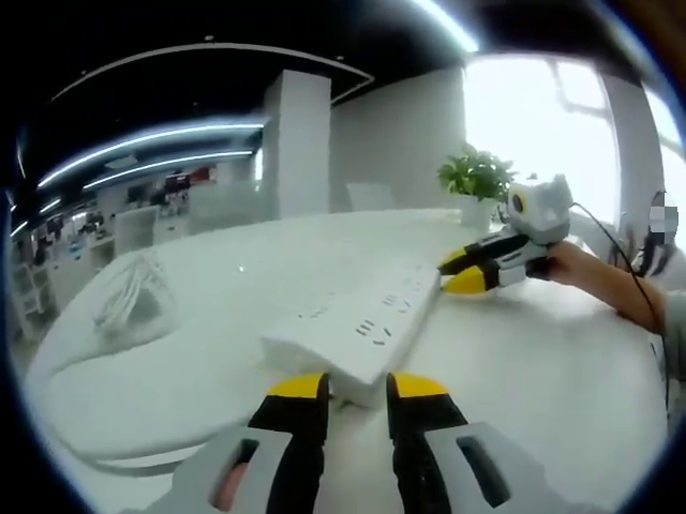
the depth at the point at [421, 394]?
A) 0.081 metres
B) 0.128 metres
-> A
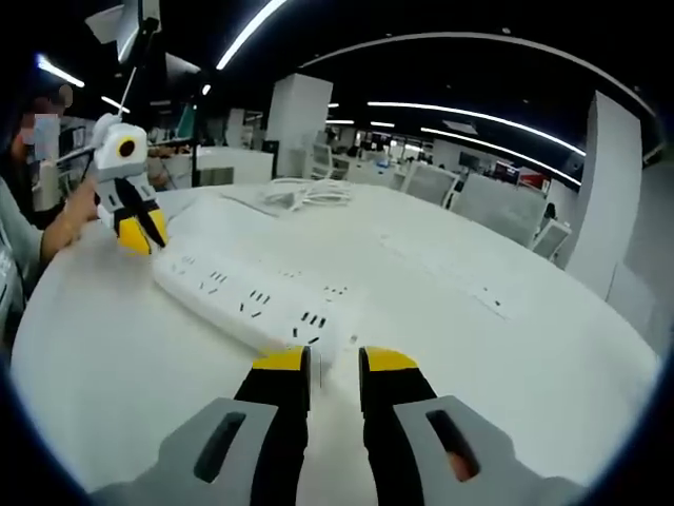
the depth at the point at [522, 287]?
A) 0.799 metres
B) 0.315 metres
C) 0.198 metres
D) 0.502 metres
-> B
